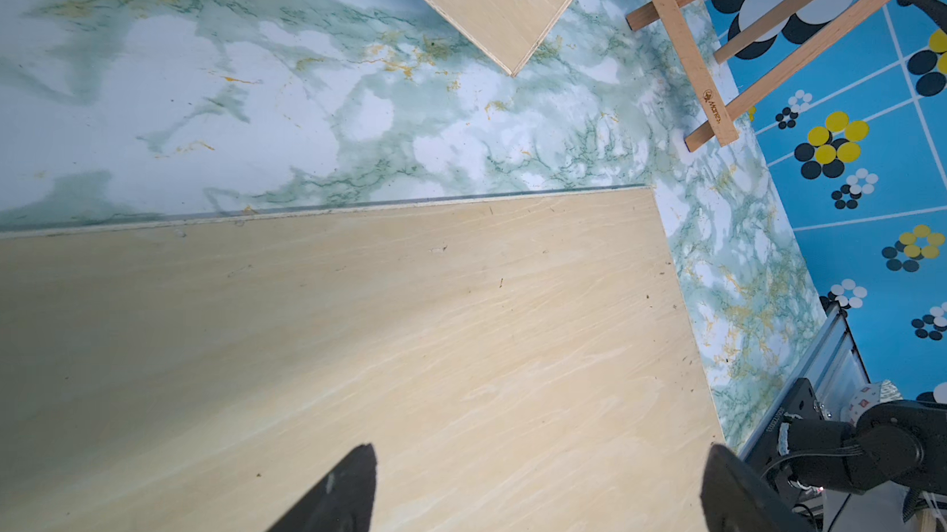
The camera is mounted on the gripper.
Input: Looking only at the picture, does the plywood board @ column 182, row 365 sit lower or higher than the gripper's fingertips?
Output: Higher.
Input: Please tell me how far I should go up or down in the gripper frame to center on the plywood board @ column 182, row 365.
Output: 31 millimeters down.
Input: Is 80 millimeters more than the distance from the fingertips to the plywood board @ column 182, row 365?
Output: No.
